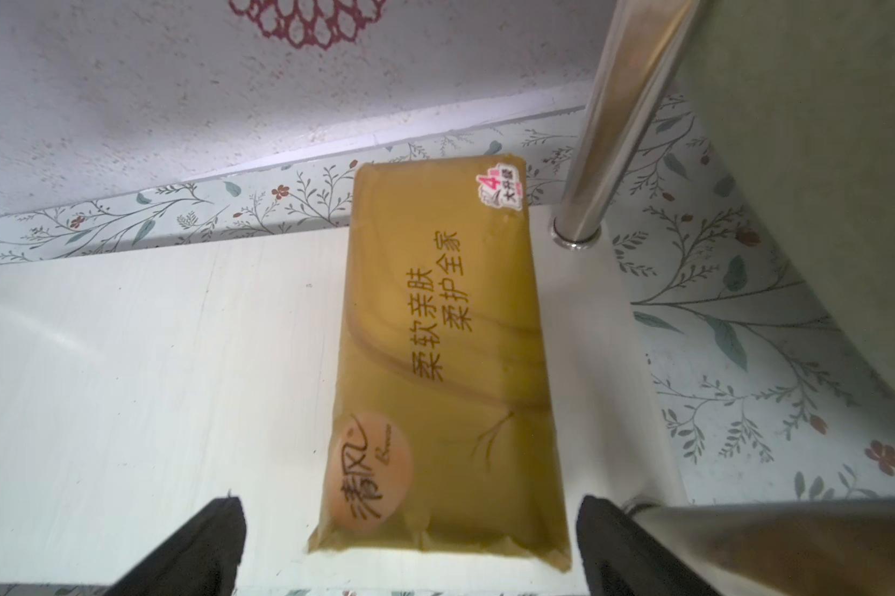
What planar nudge makes the fingers point straight at the sticker @ (498, 184)?
37 millimetres right, 66 millimetres up
Distance from the jaw tips to the post @ (648, 30) along the approach axis?
roughly 96 millimetres
To grab the post @ (648, 30), do I steer left or right?
right
How far is the sticker @ (498, 184) beyond where the jaws currently end, along the gripper axis?
roughly 102 millimetres
Along the tool's up/down axis, how far is the post @ (648, 30) from the gripper's pointing line?
116 millimetres up
